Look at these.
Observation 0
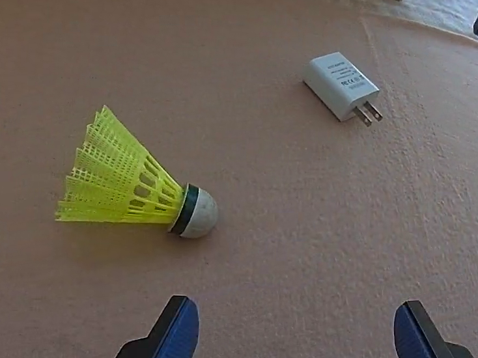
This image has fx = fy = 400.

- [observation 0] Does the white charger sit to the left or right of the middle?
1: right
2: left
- 1
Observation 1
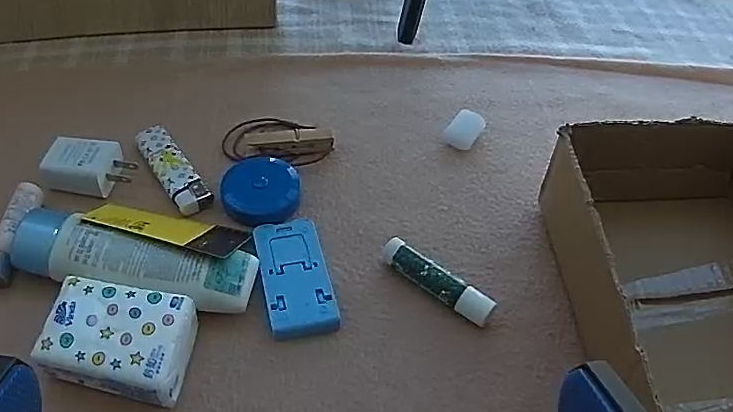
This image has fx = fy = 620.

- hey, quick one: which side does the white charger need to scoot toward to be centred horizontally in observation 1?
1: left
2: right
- 2
